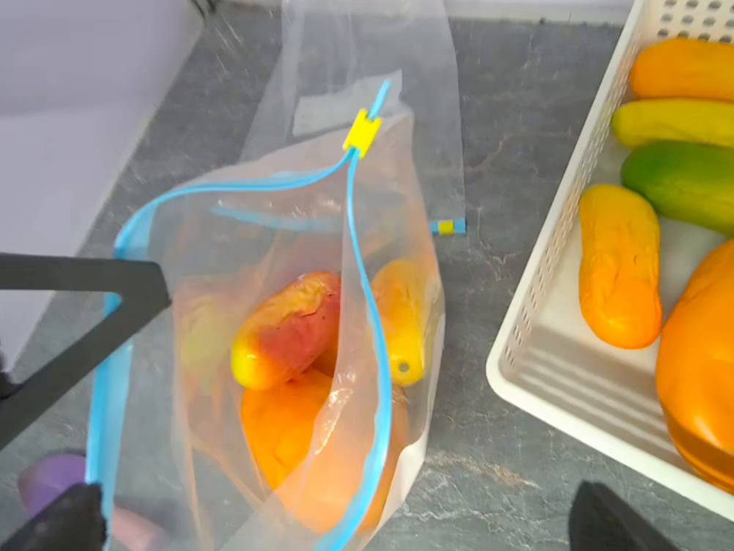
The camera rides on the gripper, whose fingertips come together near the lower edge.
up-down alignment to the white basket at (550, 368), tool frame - down: 7 in
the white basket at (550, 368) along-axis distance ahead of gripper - 9 in
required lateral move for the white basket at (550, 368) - right
